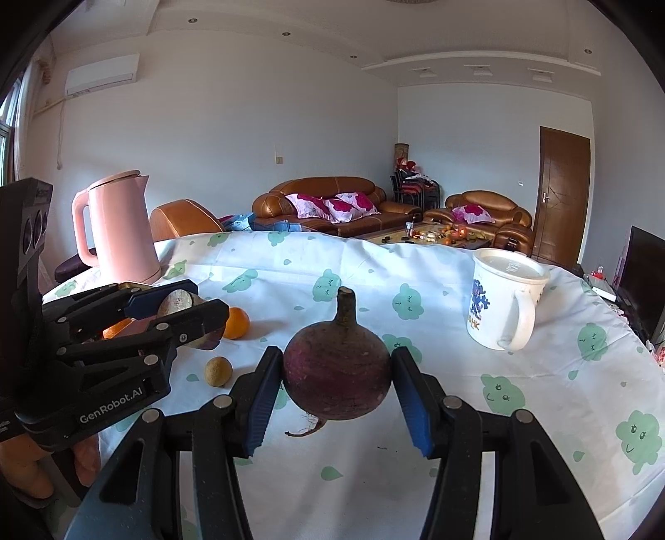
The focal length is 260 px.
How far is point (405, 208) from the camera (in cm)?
338.7
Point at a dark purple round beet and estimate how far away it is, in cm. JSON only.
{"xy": [336, 364], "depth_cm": 9.8}
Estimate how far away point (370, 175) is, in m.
3.888
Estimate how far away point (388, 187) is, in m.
4.250
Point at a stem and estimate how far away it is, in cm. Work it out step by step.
Location: (345, 317)
Edge pixels: (344, 326), (349, 288)
Span in pixels = √((349 − 344)² + (326 − 288)²) = 38 px
Actual span ≈ 1.7 cm
Depth = focal length × actual span / span in pixels = 260 × 1.7 / 38 = 11.6 cm
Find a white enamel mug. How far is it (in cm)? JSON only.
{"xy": [509, 282], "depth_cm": 21.0}
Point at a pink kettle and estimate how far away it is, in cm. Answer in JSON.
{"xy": [141, 261], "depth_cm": 38.6}
